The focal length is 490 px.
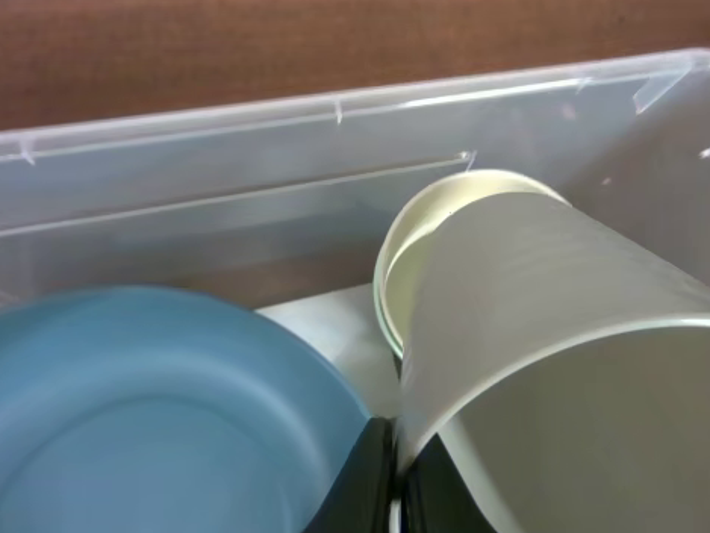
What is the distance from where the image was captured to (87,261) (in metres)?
0.209

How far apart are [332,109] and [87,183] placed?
0.074 metres

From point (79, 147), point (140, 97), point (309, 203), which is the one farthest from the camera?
point (140, 97)

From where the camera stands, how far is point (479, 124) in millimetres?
162

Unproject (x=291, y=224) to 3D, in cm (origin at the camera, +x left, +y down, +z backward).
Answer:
(2.7, -1.8, -21.5)

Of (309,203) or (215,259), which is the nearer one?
(309,203)

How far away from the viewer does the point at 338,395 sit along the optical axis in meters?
0.191

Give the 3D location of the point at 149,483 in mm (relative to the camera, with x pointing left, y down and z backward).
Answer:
(87, 93, -217)

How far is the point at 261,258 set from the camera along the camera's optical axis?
25.0 centimetres

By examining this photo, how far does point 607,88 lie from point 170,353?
0.192 m

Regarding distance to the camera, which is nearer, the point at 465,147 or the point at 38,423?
the point at 465,147

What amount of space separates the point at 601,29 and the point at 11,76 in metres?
0.354

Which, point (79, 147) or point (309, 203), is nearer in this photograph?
point (79, 147)

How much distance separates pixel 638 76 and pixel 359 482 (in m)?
0.159

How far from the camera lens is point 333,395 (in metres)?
0.192

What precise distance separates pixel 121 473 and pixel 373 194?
0.518 feet

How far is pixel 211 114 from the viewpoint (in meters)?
0.138

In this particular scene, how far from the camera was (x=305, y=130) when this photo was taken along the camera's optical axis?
0.477 ft

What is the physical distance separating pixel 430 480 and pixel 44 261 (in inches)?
7.38

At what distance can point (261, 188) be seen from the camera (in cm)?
17.5

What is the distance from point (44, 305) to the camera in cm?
17.7

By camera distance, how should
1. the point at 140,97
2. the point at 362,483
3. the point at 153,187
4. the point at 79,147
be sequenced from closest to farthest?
the point at 362,483
the point at 79,147
the point at 153,187
the point at 140,97

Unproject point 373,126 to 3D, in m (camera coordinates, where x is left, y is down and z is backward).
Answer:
(-0.006, -0.043, -0.150)
